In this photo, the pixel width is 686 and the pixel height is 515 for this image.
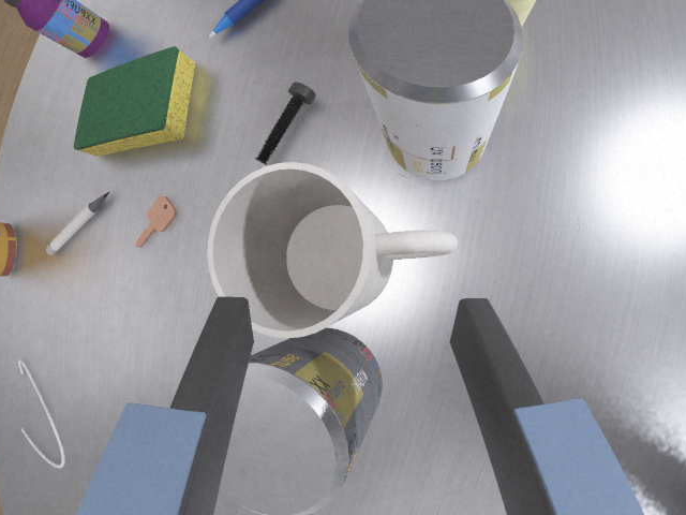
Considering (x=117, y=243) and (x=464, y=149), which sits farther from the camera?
(x=117, y=243)

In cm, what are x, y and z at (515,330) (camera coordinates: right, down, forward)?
(10.8, 4.6, 21.8)

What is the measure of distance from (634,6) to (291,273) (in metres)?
0.354

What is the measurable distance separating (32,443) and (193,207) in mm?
396

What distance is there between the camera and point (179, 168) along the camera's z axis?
0.278 meters

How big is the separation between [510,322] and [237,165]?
8.56 inches

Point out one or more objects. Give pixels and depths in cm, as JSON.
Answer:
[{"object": "mug", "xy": [306, 249], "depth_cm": 24.7}, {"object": "bottle", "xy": [64, 24], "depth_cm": 26.0}, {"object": "bolt", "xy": [286, 118], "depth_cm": 24.5}, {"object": "sponge", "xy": [136, 104], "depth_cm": 25.5}, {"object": "can", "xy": [300, 423], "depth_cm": 13.3}, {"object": "marker", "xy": [74, 225], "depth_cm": 29.5}]

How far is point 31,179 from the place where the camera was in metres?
0.334

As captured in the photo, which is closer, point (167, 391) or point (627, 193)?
point (627, 193)

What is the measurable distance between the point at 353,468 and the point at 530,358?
0.141 metres

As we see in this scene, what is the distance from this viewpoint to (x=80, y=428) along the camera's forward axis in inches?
11.89

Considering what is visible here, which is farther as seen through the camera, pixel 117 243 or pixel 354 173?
pixel 117 243

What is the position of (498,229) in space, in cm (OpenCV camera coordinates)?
(9.8, -1.8, 22.3)

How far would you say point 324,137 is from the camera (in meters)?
0.251

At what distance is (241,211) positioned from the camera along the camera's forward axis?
0.578 ft

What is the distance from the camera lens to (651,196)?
0.647ft

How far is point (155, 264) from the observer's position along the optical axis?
280mm

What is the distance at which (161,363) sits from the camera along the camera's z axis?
10.87 inches
